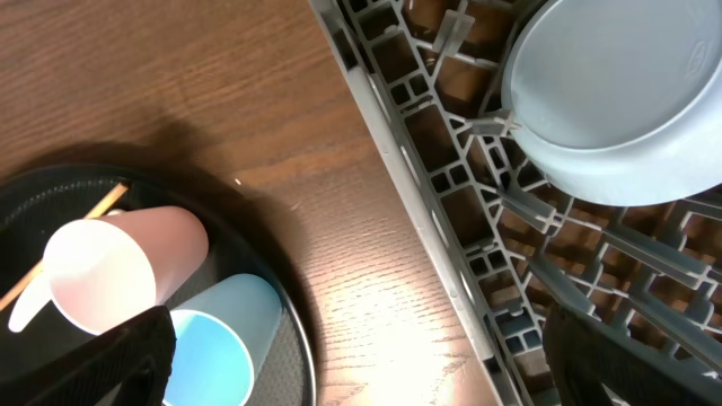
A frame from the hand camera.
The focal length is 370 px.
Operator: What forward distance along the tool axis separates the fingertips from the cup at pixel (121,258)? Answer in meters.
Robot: Looks like 0.117 meters.
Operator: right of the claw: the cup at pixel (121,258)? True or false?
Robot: False.
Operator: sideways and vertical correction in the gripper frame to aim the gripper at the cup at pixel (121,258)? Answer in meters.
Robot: It's 0.147 meters to the left and 0.055 meters down.
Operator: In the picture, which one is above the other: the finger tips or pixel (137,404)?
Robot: The finger tips appear above pixel (137,404) in the picture.
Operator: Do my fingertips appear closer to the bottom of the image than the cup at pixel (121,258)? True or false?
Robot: True.
